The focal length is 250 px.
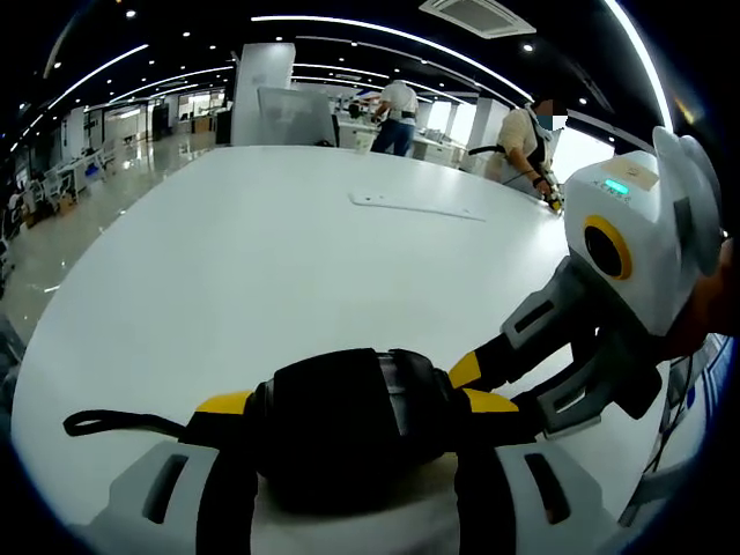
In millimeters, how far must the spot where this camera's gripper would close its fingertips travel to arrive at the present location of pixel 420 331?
109

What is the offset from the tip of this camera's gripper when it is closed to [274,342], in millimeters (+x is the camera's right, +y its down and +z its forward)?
(-72, -12, 59)

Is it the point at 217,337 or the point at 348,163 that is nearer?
the point at 217,337

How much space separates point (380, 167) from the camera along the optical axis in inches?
27.90

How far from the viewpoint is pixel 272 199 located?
0.38 metres

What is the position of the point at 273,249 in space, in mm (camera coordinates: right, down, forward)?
(-105, -38, 268)

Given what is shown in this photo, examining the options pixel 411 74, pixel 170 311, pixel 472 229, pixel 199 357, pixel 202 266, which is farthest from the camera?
pixel 411 74

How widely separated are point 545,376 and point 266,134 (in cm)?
118.1

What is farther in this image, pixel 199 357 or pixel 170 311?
pixel 170 311

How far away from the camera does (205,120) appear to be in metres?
3.55

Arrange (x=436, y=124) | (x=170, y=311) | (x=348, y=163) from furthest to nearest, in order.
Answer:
(x=436, y=124)
(x=348, y=163)
(x=170, y=311)

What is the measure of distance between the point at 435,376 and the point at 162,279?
0.27 meters

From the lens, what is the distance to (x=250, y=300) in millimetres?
203

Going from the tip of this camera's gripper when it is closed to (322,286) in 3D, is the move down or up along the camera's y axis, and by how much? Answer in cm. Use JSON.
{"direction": "up", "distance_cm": 5.5}

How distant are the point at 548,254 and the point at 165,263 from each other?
698 millimetres

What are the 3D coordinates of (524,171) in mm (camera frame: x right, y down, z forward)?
(889, -615, 1044)

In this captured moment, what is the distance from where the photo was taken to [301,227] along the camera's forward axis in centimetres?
31.9

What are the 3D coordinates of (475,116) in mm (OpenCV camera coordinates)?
(2794, -4164, 4618)

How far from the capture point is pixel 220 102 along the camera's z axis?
11.720ft

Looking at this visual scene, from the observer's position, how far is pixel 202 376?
13.7 cm

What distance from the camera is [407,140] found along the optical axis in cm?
232.8

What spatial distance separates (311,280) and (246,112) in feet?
15.57

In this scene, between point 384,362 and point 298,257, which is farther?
point 298,257

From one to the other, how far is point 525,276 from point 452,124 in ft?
22.09

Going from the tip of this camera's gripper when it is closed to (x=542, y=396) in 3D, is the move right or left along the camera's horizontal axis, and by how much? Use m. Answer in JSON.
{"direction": "right", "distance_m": 0.084}

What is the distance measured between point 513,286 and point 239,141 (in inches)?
186.51

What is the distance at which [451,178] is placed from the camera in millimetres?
801
